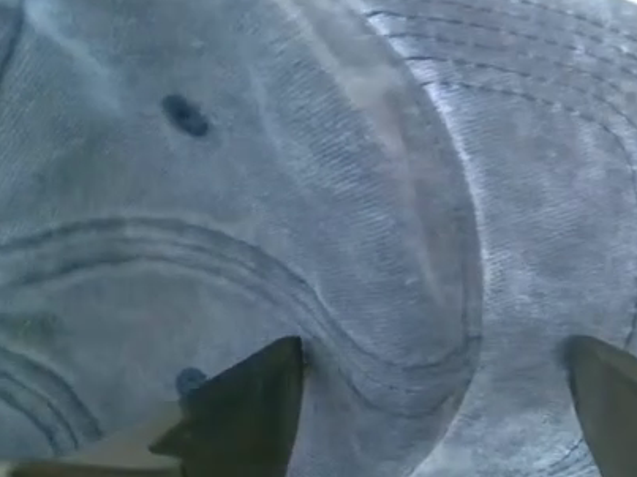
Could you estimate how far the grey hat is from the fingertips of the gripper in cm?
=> 4.1 cm
